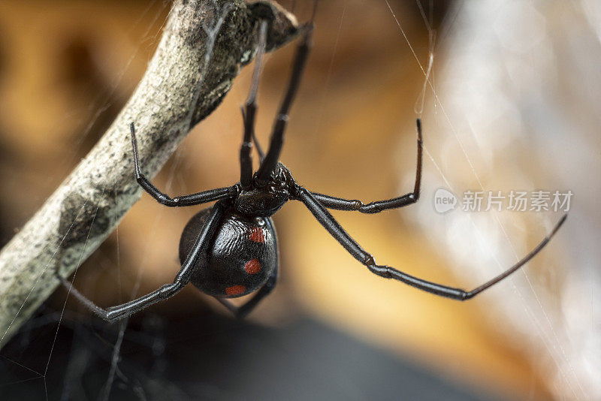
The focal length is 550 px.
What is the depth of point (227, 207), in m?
0.043
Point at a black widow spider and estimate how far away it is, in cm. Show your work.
Location: (249, 224)
Opposite edges: (61, 280), (564, 216)
Span in the image = sqrt((564 - 61)^2 + (280 - 216)^2) = 507 px
Physical span ≈ 3.9 cm
Distance = focal length * physical span / span in the image = 550 * 3.9 / 507 = 4.2 cm
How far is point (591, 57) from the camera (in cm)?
6.3
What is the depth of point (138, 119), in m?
0.039
